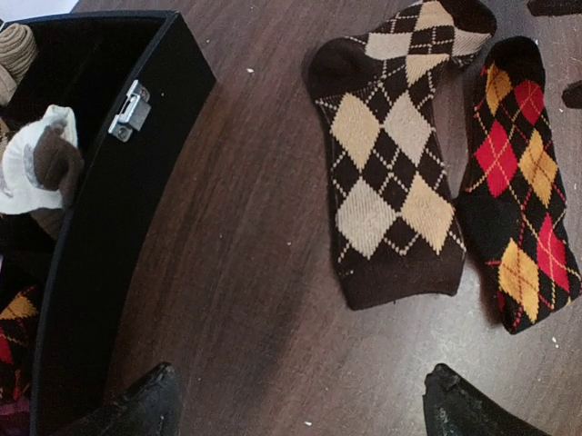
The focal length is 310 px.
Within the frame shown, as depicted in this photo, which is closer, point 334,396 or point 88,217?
point 88,217

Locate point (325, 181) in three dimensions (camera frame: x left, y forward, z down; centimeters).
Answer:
(-1.7, 19.2, -2.9)

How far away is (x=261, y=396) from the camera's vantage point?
177 millimetres

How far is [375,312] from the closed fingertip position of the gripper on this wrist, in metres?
0.098

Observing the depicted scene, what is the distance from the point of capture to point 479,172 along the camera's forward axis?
0.182m

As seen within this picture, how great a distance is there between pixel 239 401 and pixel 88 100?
0.243 m

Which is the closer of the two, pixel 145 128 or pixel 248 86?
pixel 145 128

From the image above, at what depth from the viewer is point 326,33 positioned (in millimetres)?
208

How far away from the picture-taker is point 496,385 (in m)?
0.167

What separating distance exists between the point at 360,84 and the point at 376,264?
12.1 cm

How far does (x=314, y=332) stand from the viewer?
0.593ft

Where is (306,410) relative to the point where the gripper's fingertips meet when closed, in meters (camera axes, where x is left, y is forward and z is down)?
(-0.003, 0.081, 0.065)

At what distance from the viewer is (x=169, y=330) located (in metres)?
0.186

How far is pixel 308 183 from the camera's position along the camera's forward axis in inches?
7.60

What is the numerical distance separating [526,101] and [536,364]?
20.4 cm

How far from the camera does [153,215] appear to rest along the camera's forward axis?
197 mm

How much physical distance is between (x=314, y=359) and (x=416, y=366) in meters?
0.066

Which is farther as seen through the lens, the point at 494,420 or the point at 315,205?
the point at 315,205

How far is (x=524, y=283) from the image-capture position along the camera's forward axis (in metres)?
0.157

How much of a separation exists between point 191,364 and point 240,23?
0.872 feet

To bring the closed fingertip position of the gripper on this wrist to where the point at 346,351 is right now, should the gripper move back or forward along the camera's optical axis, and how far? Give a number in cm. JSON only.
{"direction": "forward", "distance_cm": 8.5}

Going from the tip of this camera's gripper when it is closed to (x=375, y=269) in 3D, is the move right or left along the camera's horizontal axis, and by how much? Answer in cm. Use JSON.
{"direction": "right", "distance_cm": 4.2}

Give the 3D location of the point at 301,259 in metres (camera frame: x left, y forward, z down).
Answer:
(-0.002, 0.187, 0.020)

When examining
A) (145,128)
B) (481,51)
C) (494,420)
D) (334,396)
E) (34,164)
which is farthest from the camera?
(481,51)

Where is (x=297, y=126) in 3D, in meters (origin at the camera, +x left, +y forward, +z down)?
(0.001, 0.199, -0.067)

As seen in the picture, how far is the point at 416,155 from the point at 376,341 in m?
0.121

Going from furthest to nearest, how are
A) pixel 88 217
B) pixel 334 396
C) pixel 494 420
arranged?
1. pixel 334 396
2. pixel 88 217
3. pixel 494 420
